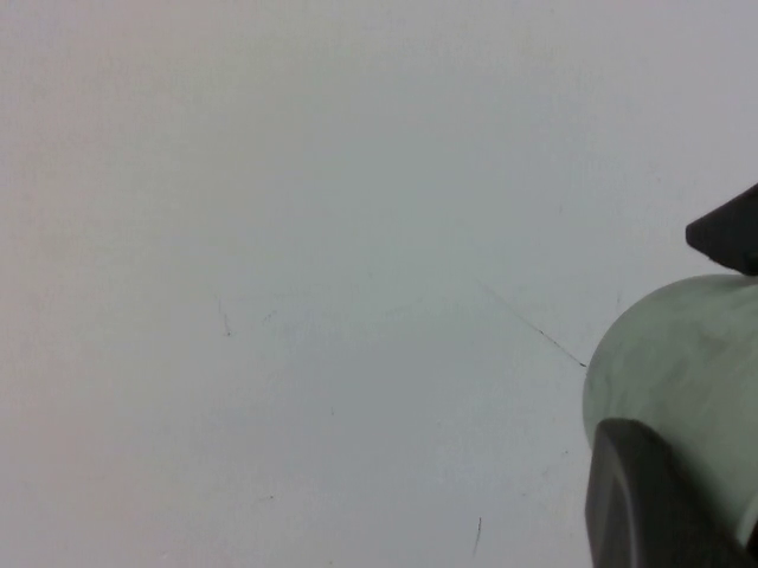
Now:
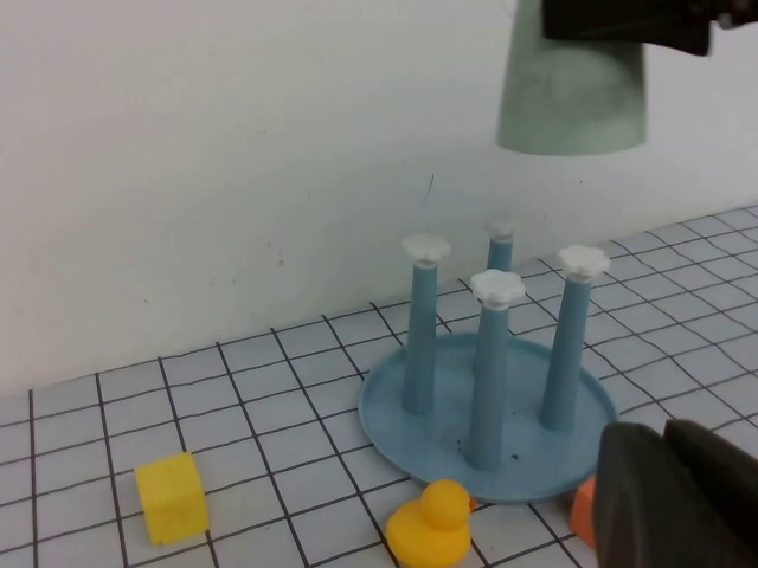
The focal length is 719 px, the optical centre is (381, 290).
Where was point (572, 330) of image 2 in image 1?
out of view
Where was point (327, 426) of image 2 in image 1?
out of view
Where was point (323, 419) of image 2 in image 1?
out of view
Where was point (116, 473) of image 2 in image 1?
out of view
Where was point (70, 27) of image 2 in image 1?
[40, 416]
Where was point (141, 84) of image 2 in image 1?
[120, 466]
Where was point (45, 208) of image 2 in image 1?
out of view
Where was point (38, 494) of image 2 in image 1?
out of view
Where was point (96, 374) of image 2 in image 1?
out of view
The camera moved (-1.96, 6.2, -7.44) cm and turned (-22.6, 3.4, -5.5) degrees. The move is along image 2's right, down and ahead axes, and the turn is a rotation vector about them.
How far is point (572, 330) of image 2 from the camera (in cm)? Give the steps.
Same point in image 1: out of view, so can't triangulate
Depth by eye ~ 48.9 cm
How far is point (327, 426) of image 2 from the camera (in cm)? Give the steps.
Same point in image 1: out of view, so can't triangulate
Depth by eye ~ 54.9 cm
